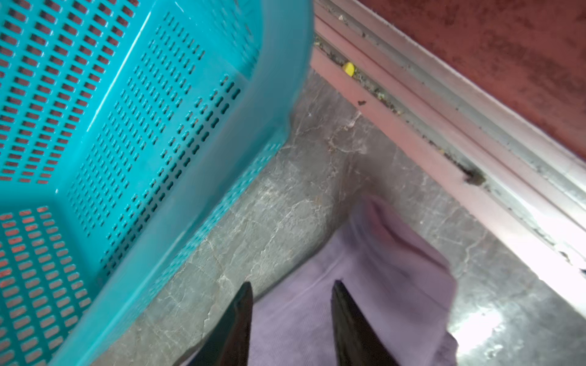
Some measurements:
the teal perforated basket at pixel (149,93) sideways correction: left: 14.7 centimetres
fingers-to-teal perforated basket vertical offset, gripper frame: up: 6.7 centimetres
